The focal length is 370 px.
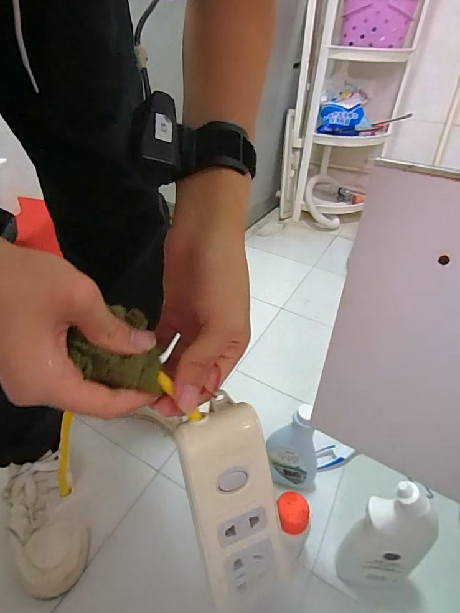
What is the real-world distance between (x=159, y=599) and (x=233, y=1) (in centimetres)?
75.6

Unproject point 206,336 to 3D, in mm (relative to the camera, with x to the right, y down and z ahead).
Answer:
(-15, 19, 243)

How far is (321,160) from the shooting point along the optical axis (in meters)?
1.805

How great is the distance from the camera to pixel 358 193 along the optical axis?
1.711 meters

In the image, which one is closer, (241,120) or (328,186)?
(241,120)

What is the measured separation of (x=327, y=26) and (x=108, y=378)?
1.548 meters

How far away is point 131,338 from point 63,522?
0.504 m

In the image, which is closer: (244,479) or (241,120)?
(244,479)

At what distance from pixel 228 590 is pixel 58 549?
420 millimetres

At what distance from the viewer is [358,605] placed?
1.953 ft

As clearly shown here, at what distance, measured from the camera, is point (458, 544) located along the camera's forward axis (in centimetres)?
67.1

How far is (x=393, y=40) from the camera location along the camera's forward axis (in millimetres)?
1281

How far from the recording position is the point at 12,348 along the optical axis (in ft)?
0.630

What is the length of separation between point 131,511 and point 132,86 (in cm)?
67.6

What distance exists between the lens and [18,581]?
562mm

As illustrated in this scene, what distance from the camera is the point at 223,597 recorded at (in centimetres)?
24.9

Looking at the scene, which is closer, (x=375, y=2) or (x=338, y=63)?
(x=375, y=2)

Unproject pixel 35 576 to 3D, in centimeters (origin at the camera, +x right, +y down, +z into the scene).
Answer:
(-27.1, 37.4, 53.3)

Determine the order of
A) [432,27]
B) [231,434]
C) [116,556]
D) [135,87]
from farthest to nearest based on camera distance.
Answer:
[432,27] > [116,556] > [135,87] > [231,434]

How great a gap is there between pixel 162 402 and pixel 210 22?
29.1cm

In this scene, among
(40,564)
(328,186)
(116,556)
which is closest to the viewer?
(40,564)

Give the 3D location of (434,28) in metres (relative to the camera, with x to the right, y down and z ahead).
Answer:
(0.807, -1.100, 1.393)

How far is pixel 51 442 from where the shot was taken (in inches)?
24.12
